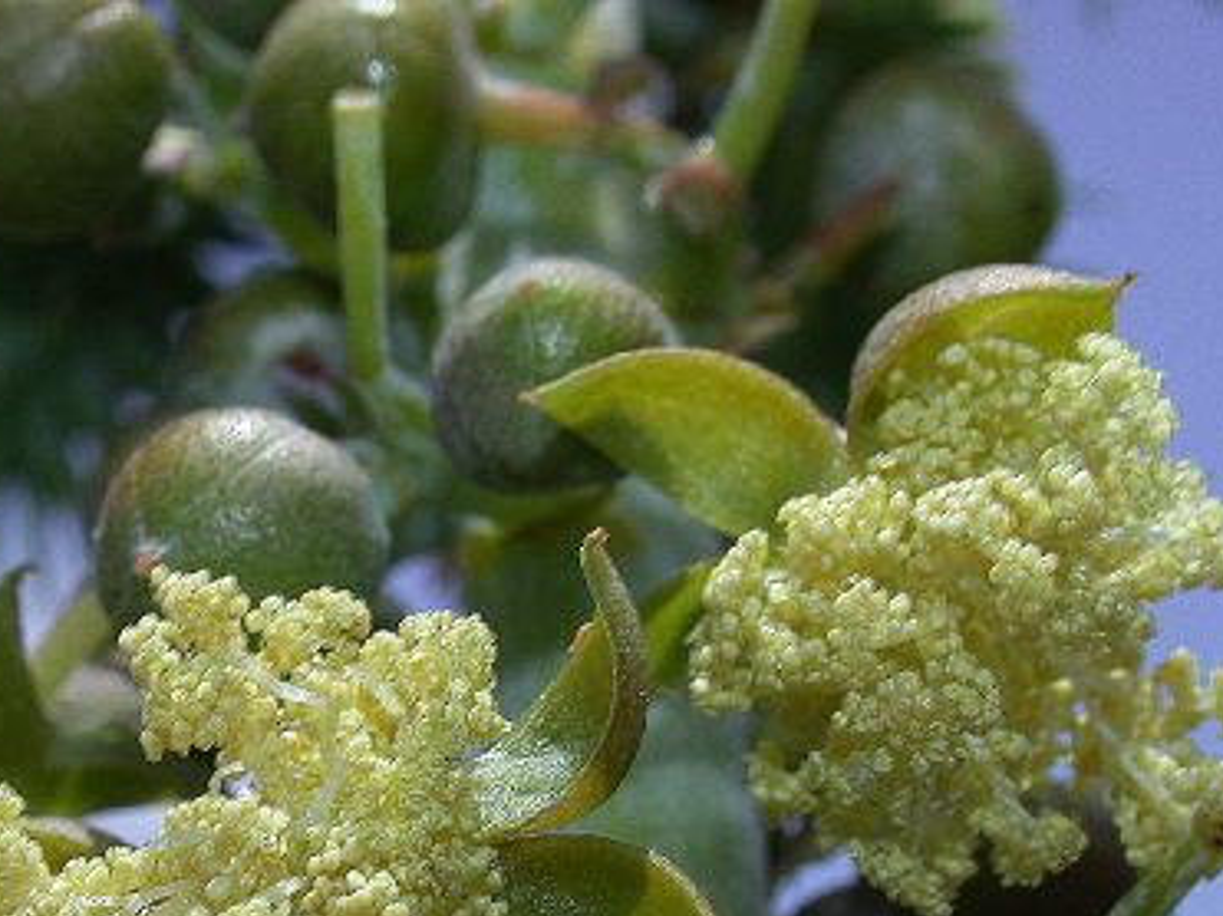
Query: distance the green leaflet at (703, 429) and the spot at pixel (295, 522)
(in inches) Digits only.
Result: 0.5
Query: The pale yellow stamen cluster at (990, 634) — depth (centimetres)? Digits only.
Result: 11.1
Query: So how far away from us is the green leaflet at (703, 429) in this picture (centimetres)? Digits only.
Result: 11.4
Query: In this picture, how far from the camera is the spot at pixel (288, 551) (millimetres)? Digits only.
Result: 113
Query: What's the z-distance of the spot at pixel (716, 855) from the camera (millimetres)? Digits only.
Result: 123
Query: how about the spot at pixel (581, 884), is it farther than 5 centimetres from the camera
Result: yep
